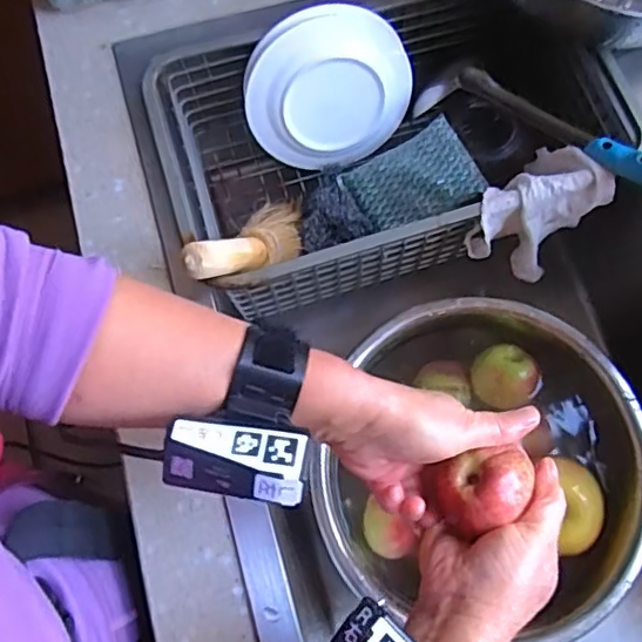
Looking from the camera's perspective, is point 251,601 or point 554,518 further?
point 251,601

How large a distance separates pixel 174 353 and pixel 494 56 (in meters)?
0.47

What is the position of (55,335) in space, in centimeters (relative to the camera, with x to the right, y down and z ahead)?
(-12.0, 0.6, 31.5)

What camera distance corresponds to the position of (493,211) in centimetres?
48.1

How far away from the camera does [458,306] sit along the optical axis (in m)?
0.56

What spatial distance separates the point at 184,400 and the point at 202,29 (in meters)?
0.36

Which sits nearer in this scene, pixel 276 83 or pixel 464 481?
pixel 464 481

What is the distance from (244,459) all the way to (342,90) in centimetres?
36.0

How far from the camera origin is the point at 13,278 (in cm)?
31.0

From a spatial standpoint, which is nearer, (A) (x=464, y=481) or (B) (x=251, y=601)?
(A) (x=464, y=481)

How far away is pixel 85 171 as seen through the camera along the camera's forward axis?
51.2 centimetres

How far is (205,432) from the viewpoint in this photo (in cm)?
32.3

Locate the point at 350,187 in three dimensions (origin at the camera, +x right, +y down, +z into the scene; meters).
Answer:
(0.028, -0.126, 0.605)

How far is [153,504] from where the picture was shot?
44.6 centimetres

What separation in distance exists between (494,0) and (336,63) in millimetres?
159

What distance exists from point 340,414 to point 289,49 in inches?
13.00

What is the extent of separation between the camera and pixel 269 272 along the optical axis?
0.48 m

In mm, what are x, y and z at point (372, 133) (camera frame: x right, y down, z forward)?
(49, -176, 599)

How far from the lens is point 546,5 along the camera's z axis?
475 millimetres

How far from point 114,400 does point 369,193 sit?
0.34m

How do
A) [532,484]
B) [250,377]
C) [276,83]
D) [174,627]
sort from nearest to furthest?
[250,377], [532,484], [174,627], [276,83]

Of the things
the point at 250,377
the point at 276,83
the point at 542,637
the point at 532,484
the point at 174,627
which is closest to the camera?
the point at 250,377

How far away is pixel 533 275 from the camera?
0.55m
